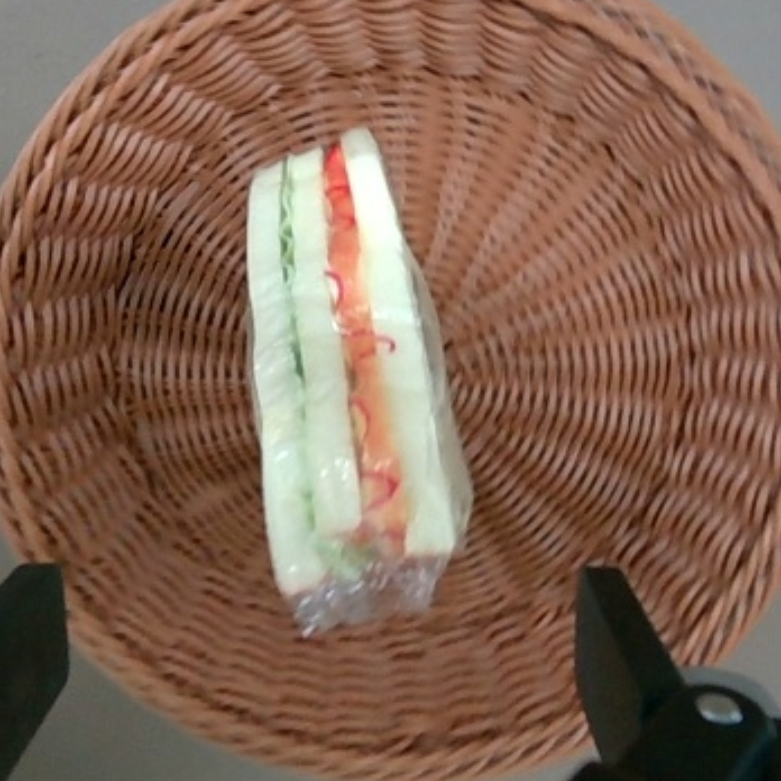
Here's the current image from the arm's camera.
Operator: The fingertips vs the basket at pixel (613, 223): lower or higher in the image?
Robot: In the image, the fingertips appear lower than the basket at pixel (613, 223).
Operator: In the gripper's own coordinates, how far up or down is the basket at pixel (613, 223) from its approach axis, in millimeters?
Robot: It's 54 mm up.
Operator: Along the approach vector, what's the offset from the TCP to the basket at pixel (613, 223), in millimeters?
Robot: Around 167 mm to go.
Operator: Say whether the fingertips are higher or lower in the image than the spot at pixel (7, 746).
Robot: In the image, the fingertips appear higher than the spot at pixel (7, 746).
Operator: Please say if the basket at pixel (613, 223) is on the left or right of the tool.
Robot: Pretty sure it's right.
